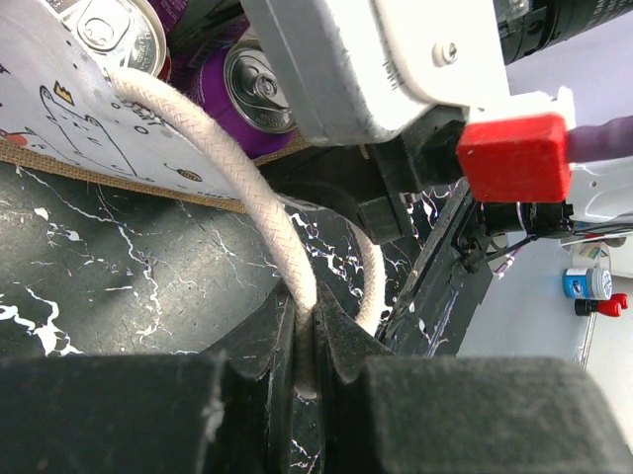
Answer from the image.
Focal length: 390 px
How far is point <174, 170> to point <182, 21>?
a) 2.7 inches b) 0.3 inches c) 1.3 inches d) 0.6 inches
a)
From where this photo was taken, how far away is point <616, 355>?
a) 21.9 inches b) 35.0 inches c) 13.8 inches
b)
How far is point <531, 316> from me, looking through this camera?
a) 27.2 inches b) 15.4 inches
a)
